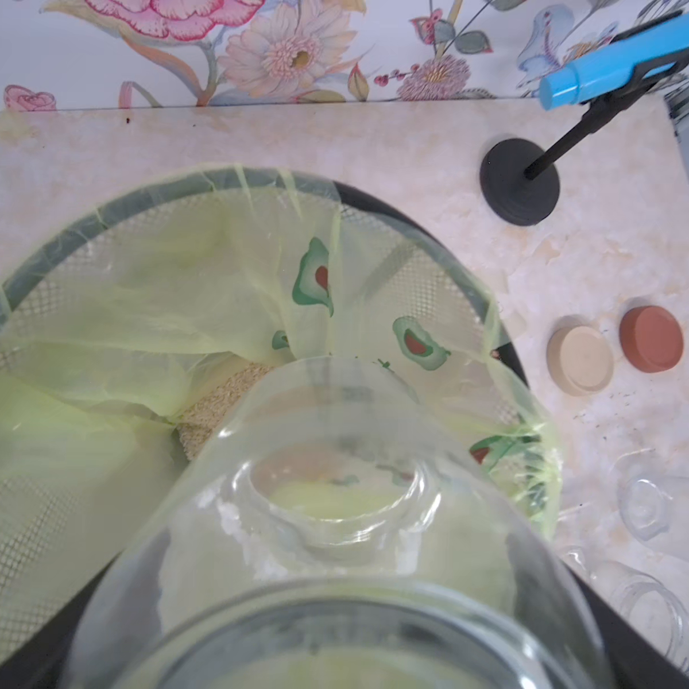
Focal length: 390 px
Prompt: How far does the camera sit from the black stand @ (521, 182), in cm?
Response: approx. 49.9 cm

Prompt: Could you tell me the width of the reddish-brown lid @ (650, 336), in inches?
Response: approx. 3.4 in

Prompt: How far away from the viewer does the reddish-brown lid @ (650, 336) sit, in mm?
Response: approx. 501 mm

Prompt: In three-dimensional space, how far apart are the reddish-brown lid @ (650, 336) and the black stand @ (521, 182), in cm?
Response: approx. 25.2 cm

